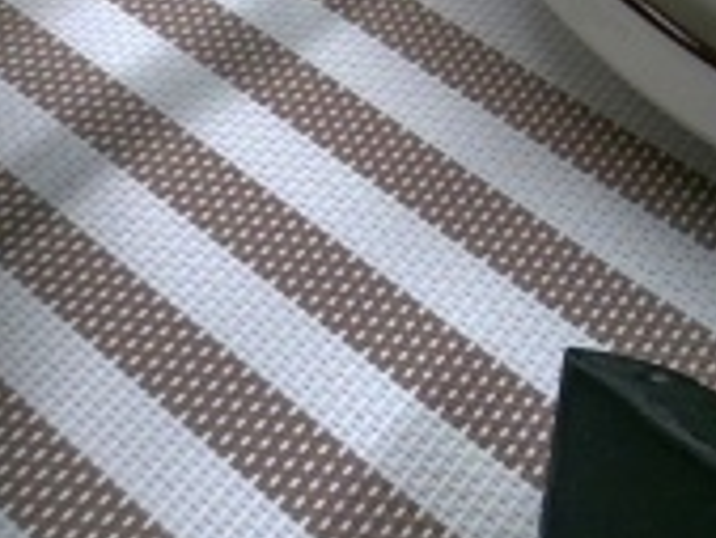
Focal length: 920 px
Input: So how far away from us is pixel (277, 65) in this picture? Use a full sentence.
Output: From the viewpoint of this photo, pixel (277, 65) is 14.3 centimeters away.
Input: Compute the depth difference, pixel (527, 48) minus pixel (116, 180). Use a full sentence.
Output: Depth-wise, pixel (527, 48) exceeds pixel (116, 180) by 2.7 centimeters.
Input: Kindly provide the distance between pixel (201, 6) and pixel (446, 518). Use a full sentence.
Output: Pixel (201, 6) and pixel (446, 518) sit about 8.7 centimeters from each other.
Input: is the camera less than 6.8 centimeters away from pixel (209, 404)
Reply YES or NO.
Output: NO
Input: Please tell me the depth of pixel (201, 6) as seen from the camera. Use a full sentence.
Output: The z-distance from the camera to pixel (201, 6) is 14.7 centimeters.
